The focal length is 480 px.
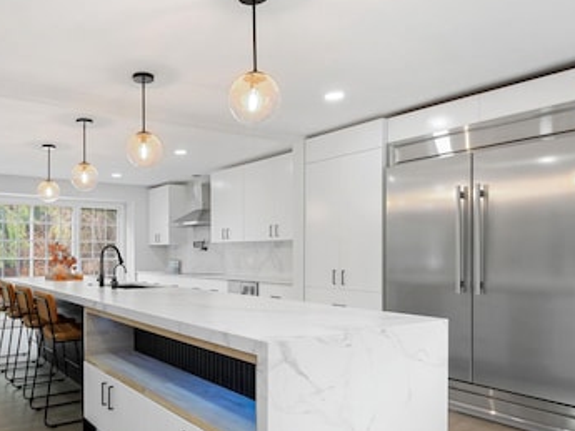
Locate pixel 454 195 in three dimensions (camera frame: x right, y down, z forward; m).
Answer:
(1.24, -0.14, 4.06)

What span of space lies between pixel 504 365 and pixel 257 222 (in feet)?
10.6

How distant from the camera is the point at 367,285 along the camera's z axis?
4528 mm

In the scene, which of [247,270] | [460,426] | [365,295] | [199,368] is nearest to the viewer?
[199,368]

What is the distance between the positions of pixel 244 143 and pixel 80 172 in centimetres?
202

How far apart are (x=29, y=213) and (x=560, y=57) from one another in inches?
270

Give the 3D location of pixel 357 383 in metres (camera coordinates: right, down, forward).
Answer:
(0.24, 0.61, 1.75)

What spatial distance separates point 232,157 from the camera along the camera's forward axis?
6195 millimetres

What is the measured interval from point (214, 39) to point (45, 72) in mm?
1244

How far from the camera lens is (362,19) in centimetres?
276

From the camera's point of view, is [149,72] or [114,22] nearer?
[114,22]

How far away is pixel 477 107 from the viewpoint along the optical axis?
13.1 ft

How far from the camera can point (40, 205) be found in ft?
23.6

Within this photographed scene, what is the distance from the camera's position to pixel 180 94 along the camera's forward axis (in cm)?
375

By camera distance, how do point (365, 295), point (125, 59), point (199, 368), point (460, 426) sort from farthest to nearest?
point (365, 295) > point (460, 426) > point (125, 59) > point (199, 368)

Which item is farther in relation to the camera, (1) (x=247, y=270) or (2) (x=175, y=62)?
(1) (x=247, y=270)

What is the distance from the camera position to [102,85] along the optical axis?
342 cm

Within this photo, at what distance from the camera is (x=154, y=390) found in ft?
7.07

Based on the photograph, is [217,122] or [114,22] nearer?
[114,22]

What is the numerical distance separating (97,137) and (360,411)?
412 cm

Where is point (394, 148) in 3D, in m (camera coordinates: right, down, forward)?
(0.88, -0.56, 4.48)

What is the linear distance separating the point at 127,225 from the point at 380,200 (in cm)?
527

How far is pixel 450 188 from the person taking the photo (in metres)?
4.08
